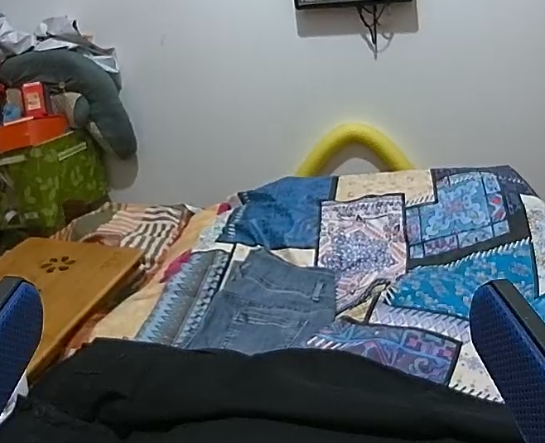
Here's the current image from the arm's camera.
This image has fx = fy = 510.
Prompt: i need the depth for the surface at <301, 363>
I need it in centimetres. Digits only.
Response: 56.0

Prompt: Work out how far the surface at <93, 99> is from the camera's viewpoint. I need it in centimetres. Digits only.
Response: 177.5

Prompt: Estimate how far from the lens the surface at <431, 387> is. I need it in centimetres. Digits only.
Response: 51.7

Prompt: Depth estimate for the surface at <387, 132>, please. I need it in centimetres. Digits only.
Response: 172.8

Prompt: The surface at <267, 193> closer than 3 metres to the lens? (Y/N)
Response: Y

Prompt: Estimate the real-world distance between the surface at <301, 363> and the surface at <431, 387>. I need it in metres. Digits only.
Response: 0.146

